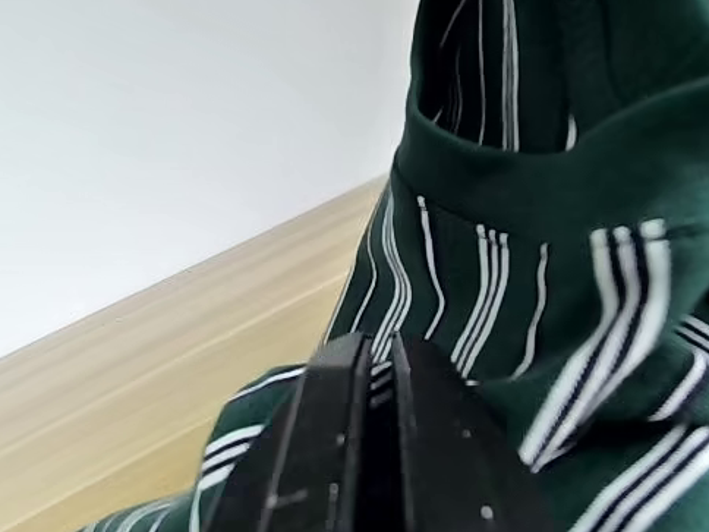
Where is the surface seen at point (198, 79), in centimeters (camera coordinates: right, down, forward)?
(-19.6, -23.3, 58.1)

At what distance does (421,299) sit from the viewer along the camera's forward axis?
0.113 meters

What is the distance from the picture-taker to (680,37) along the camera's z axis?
6.7cm

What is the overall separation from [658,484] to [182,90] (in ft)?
2.058

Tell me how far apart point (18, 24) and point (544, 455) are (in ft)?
2.091

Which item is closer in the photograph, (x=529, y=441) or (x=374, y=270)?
(x=529, y=441)

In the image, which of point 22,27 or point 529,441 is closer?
point 529,441

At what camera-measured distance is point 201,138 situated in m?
0.600

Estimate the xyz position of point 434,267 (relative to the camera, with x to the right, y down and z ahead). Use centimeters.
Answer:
(2.0, 0.0, 11.0)

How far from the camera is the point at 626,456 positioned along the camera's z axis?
6.9 centimetres

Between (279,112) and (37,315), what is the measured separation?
16.06 inches

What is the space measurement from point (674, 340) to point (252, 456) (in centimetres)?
7.1

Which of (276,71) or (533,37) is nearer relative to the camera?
(533,37)

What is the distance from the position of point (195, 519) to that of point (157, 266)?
0.590m

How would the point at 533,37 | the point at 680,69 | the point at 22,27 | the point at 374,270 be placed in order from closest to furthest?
the point at 680,69 < the point at 533,37 < the point at 374,270 < the point at 22,27

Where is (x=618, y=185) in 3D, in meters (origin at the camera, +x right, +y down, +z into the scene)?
(0.043, -0.013, 0.070)

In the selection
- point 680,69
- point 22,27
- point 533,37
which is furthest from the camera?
point 22,27

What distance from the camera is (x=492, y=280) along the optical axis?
0.310 feet

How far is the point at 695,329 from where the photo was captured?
8.1 cm

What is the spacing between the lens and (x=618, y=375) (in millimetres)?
69

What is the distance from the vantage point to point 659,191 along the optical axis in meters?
0.067

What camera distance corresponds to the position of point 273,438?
63mm

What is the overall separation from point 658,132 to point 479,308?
0.151ft
